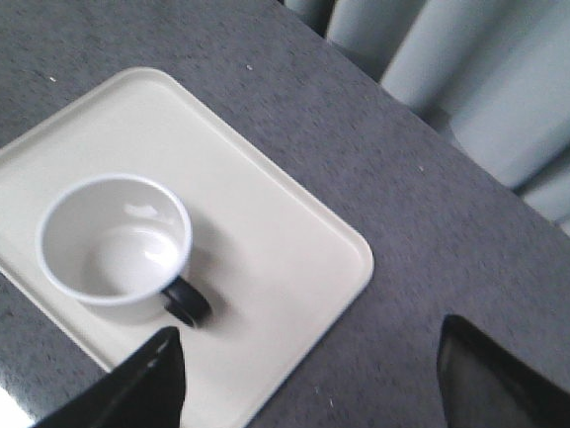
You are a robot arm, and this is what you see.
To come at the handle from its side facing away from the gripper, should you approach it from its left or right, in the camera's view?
left
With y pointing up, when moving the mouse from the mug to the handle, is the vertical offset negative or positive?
negative
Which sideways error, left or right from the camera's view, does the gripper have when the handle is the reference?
right
